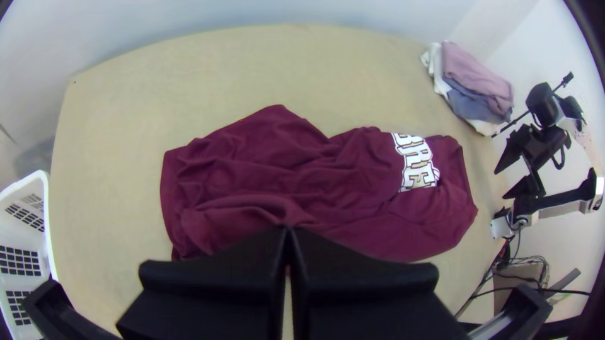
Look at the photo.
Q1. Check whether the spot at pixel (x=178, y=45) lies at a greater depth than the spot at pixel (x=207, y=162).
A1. yep

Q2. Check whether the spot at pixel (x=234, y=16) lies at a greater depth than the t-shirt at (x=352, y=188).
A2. yep

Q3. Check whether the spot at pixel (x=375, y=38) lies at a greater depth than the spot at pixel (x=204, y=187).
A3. yep

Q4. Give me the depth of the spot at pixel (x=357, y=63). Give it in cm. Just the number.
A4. 44.2

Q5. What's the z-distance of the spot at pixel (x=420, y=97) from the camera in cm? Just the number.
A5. 45.9

